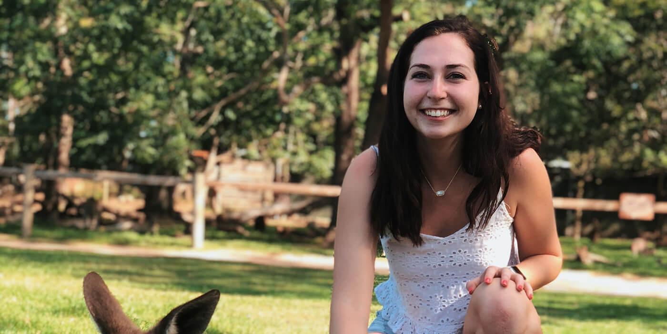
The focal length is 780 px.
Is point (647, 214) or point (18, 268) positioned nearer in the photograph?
point (18, 268)

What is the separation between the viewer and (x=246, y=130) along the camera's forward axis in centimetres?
1848

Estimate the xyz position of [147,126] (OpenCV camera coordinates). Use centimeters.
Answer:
(-397, -86, 1656)

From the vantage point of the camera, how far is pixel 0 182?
25391 millimetres

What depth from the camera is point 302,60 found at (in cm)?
1836

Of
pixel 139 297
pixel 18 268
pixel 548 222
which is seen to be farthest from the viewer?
pixel 18 268

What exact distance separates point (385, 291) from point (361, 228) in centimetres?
54

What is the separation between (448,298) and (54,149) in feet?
62.2

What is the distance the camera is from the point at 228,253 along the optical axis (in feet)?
48.9

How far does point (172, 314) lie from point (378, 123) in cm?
1272

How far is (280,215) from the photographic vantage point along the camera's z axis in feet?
74.2

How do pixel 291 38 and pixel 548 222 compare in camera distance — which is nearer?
pixel 548 222

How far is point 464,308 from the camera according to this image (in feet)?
10.1

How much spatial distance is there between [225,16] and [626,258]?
1029 centimetres

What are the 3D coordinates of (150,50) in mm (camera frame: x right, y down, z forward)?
(-3984, -2530, 16938)

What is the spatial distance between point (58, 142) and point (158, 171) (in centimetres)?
258

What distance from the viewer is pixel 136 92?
16.9m

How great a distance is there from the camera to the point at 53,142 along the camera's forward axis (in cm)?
2017

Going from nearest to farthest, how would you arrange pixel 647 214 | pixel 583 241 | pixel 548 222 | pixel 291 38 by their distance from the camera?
1. pixel 548 222
2. pixel 647 214
3. pixel 291 38
4. pixel 583 241

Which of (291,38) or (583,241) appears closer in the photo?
(291,38)

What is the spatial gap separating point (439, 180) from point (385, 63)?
10859mm

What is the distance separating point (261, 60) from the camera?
1767 cm

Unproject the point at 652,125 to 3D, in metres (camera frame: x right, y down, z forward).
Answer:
(8.96, -1.17, 21.81)
